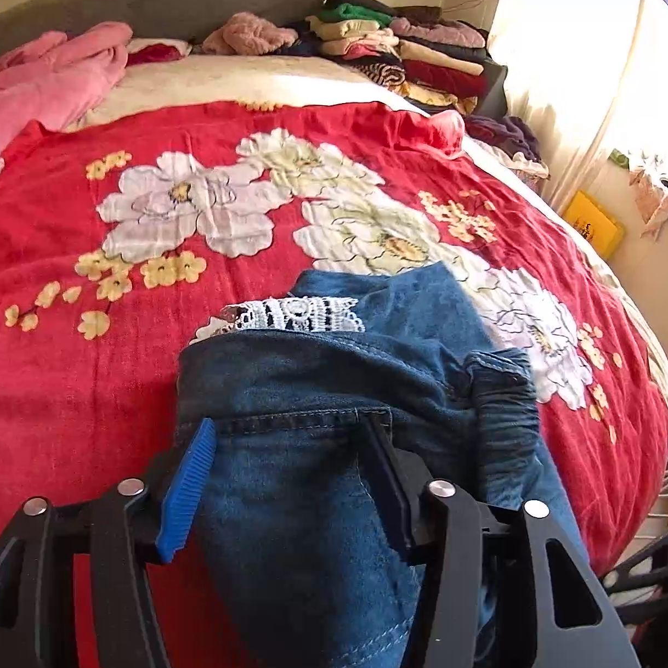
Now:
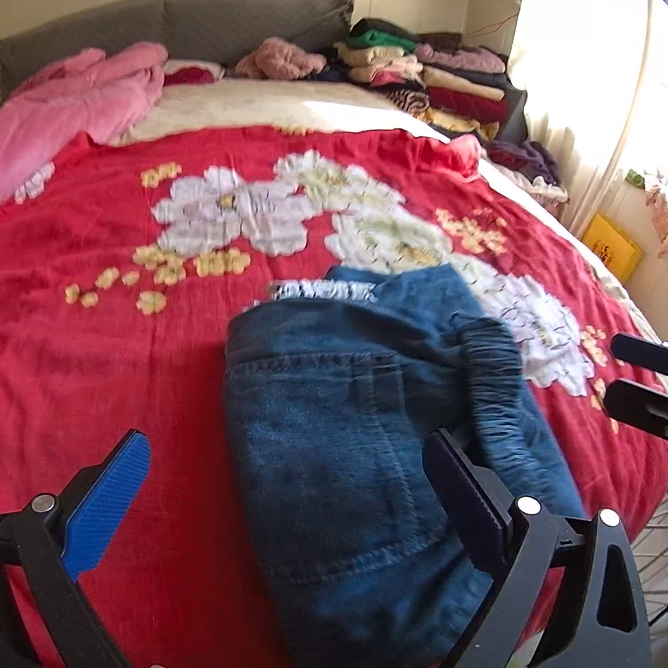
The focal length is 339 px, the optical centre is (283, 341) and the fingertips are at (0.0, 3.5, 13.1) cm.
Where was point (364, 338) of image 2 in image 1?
[350, 388]
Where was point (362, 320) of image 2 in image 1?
[346, 365]
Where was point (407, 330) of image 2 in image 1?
[405, 382]
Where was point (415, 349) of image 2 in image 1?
[416, 407]
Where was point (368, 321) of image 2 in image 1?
[355, 367]
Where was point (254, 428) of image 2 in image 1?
[222, 506]
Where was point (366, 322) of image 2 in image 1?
[351, 368]
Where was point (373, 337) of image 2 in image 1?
[361, 388]
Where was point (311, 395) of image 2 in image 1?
[289, 465]
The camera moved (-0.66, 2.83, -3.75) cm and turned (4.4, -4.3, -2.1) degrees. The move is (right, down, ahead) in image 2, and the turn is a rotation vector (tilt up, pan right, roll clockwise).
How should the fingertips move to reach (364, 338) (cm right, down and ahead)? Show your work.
Same point in image 1: (350, 388)
Lens distortion: small
Corrected for the turn = (350, 388) rotated by (-4.4, 4.3, 2.1) degrees = (376, 419)
Shift in y = 419 - 338 = 81 px
Pixels from centre = 419 - 341 = 78 px
Depth = (focal length * move down - pixels from centre * move ahead) / shift = (339 * 2.83 - 78 * (-3.75)) / 81 = (959.37 - (-292.5)) / 81 = 1251.87 / 81 = 15.5 cm
Right of the camera = (x - centre x) * depth / focal length = (364 - 283) * 15.5 / 339 = 3.7 cm
Down from the camera = (y - centre y) * depth / focal length = (338 - 341) * 15.5 / 339 = -0.1 cm
Offset = (right, down, depth) - fingertips = (3.7, -0.1, 15.5) - (0.0, 3.5, 13.1) = (3.7, -3.6, 2.4) cm
Is that point where the fingertips would close? no
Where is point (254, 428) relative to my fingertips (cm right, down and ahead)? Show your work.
Same point in image 1: (222, 506)
Lens distortion: too large to triangulate
Depth by eye ≈ 13.8 cm
Right of the camera = (x - centre x) * depth / focal length = (254 - 283) * 13.8 / 339 = -1.2 cm
Down from the camera = (y - centre y) * depth / focal length = (428 - 341) * 13.8 / 339 = 3.5 cm
Offset = (right, down, depth) - fingertips = (-1.2, 3.5, 13.8) - (0.0, 3.5, 13.1) = (-1.2, 0.0, 0.7) cm
Is that point where the fingertips would close? maybe
